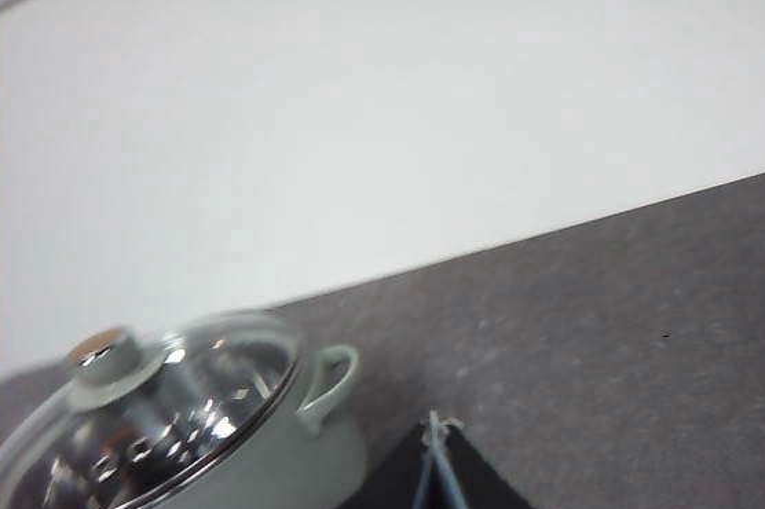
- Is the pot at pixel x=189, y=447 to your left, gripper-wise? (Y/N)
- Y
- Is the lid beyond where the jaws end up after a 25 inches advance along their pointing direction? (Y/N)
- N
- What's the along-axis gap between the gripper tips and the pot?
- 12.2 inches ahead.
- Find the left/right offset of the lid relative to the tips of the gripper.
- Looks like 8.9 inches left.
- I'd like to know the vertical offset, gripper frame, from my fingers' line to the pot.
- Approximately 8.1 inches down.
